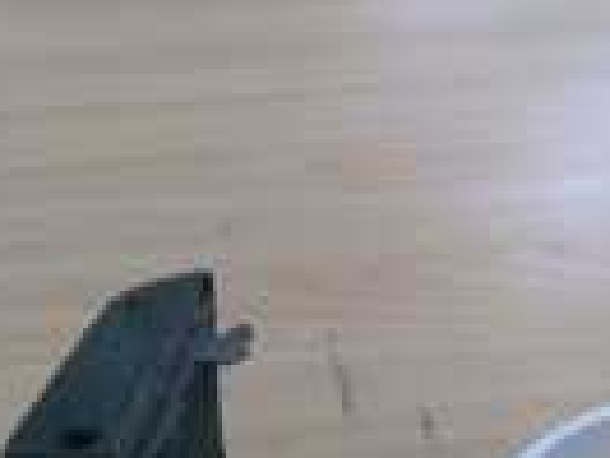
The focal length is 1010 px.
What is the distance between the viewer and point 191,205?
338 millimetres

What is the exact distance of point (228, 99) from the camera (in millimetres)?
385

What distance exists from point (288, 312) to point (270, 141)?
85 mm

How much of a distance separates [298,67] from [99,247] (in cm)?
12.6

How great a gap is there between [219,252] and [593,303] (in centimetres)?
12.1

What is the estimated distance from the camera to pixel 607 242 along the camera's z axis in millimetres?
339

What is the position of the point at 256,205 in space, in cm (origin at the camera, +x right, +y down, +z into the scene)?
(-1.6, -0.7, 34.1)

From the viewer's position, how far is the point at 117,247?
32.1cm

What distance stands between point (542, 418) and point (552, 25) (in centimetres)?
22.3

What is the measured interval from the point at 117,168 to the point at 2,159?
39 millimetres

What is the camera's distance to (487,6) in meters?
0.455

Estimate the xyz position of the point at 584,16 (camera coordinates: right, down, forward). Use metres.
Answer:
(0.127, -0.096, 0.455)

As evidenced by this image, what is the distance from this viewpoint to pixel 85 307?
301mm

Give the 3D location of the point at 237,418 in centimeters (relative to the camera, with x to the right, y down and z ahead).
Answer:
(-1.8, 5.2, 27.4)

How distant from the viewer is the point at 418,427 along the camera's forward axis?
27.5cm

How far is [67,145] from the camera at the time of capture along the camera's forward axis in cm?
35.8

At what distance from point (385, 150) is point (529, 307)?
8.8 cm

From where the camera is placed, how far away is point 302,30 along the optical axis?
0.427 meters
